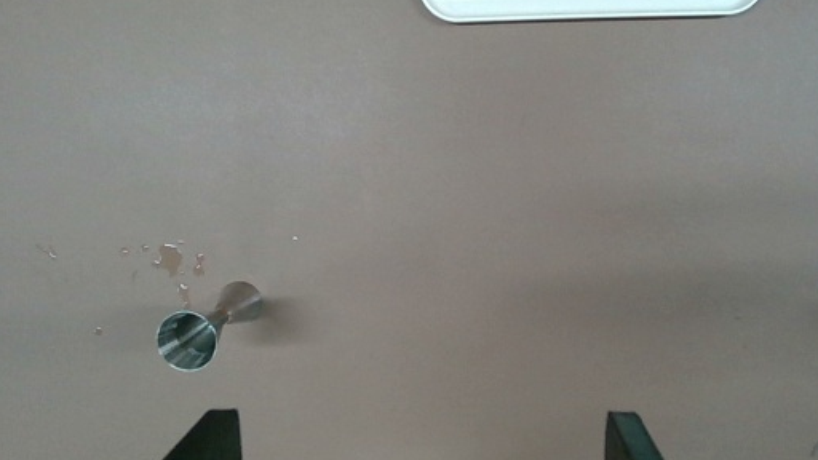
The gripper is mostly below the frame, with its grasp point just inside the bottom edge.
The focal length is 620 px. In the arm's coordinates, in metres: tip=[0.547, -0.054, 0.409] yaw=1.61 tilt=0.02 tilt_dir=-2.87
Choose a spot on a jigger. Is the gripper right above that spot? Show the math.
Jigger: at (189, 334)
Going straight down, the gripper lands at: (453, 250)
Gap right in the picture ≈ -0.208 m
Gap up in the picture ≈ -0.050 m
Picture right, in the arm's axes = (cos(yaw), sin(yaw)) = (cos(1.61), sin(1.61)) = (-0.039, 0.999)
Picture up, in the arm's axes = (-sin(yaw), cos(yaw)) = (-0.999, -0.039)
Move = gap right × picture right + gap up × picture up = -0.208 × (-0.039, 0.999) + (-0.050) × (-0.999, -0.039) = (0.058, -0.206) m
Target = tip + move = (0.547, -0.054) + (0.058, -0.206) = (0.605, -0.260) m
Length of the move = √(0.058² + (-0.206)²) = 0.214 m
Lined up (within 0.02 m)? 0.214 ≥ 0.02, so no
